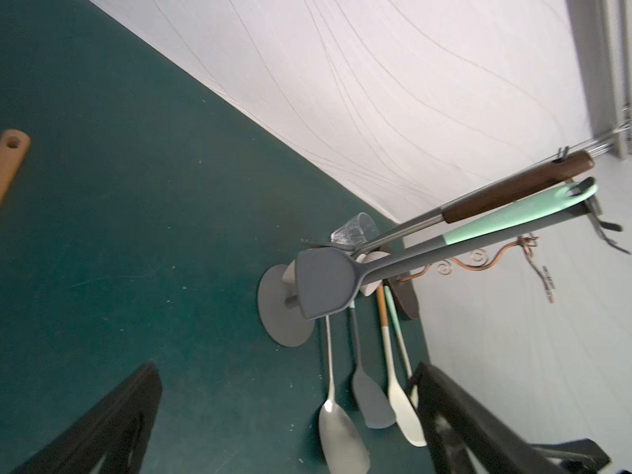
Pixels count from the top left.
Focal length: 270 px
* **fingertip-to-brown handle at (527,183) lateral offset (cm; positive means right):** 22
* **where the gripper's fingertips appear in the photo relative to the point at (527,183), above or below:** below
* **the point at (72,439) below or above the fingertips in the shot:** below
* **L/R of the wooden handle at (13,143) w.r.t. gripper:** left
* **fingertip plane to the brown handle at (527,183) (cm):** 17
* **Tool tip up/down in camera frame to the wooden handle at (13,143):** up
